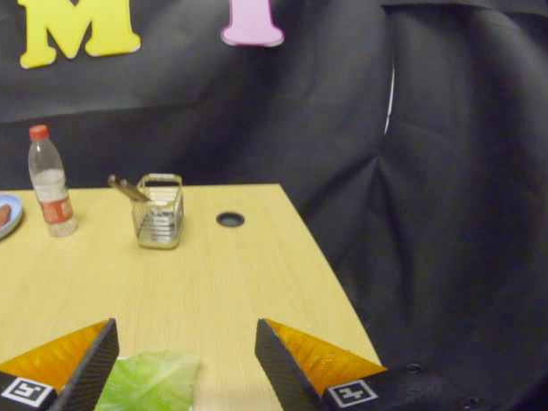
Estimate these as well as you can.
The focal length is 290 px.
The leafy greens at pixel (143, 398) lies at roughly 0.187 metres from the camera.
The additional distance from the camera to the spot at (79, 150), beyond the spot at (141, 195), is 0.247 metres.
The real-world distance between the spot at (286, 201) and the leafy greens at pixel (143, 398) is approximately 0.495 metres.
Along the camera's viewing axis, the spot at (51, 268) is 0.326 metres out.
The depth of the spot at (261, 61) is 0.657 metres.
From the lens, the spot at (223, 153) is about 0.762 metres away.
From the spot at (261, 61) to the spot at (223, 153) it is 0.307 metres.
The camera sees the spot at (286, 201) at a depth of 0.611 metres.
